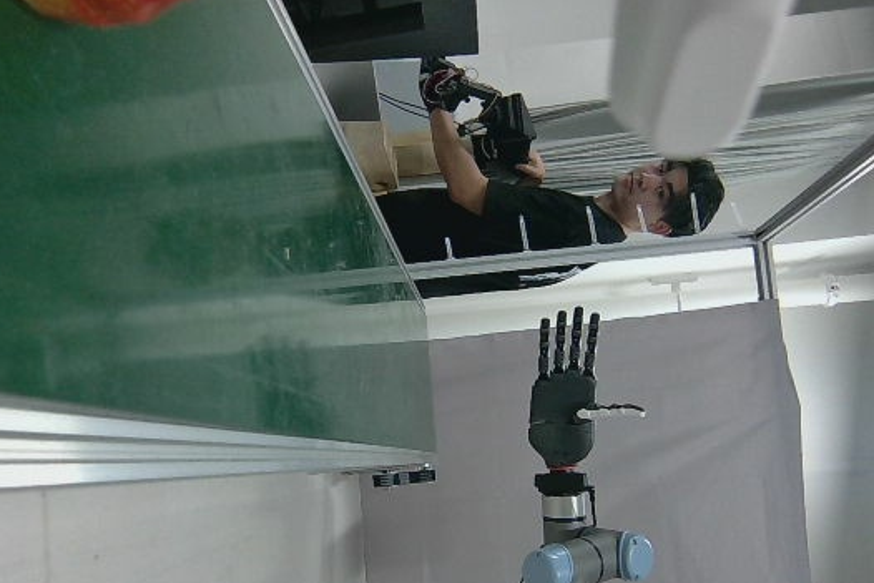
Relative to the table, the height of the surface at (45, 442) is 0.0 centimetres.
